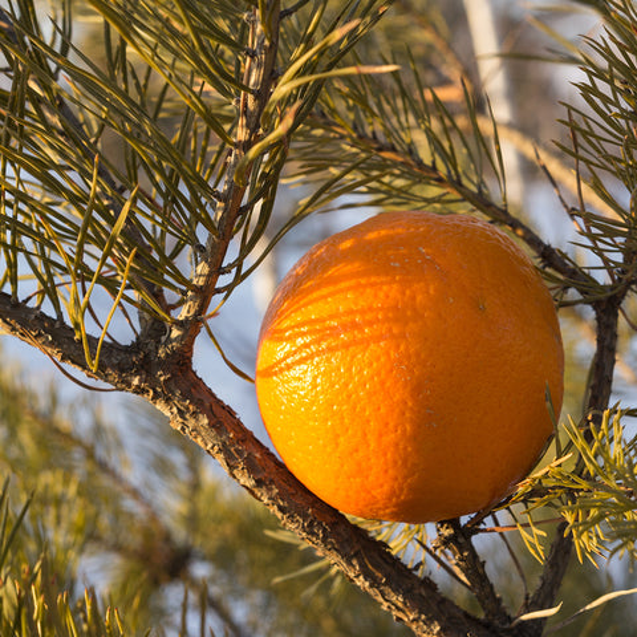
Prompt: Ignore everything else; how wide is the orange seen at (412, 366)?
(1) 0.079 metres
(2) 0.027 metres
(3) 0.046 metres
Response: (1) 0.079 metres

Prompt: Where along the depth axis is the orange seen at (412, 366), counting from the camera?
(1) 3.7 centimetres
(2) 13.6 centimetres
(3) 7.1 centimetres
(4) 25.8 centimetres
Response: (4) 25.8 centimetres

